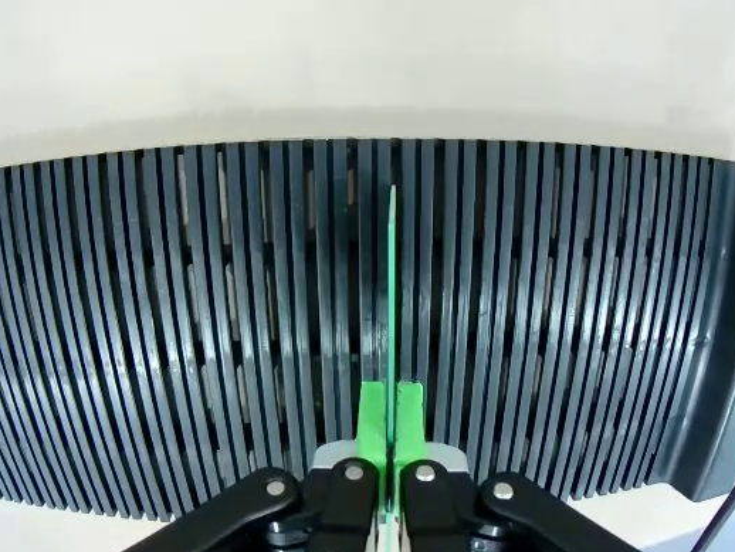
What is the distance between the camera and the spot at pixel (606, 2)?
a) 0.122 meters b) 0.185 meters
b
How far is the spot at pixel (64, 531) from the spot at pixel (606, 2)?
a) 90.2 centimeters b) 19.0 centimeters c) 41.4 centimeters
c
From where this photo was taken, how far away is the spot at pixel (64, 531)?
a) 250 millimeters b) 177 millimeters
a
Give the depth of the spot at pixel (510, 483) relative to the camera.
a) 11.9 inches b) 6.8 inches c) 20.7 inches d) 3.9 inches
d
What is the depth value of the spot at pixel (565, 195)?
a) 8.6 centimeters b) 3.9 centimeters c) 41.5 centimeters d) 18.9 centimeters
d
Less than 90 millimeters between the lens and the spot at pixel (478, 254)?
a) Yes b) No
b
